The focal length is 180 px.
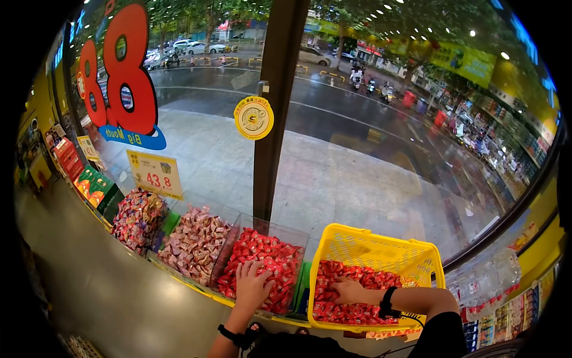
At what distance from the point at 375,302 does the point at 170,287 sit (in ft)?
5.923

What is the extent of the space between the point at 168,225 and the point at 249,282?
1.588ft

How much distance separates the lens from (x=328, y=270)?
2.045ft

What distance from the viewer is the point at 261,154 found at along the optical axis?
1.687 feet

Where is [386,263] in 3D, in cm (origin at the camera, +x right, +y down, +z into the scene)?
(37.5, 31.1, 61.8)

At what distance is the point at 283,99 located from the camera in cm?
40.7

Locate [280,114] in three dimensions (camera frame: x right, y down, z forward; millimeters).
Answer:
(-31, -181, 440)

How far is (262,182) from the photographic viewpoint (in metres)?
0.600

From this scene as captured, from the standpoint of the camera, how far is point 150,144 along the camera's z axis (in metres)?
0.643

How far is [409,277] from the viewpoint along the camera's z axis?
0.585 metres

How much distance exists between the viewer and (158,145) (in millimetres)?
634

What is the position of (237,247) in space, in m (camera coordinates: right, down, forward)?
(-0.202, 0.225, 0.615)

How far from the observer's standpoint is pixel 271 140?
0.488 metres

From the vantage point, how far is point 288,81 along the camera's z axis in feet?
1.240

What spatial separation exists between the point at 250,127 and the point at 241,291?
402mm
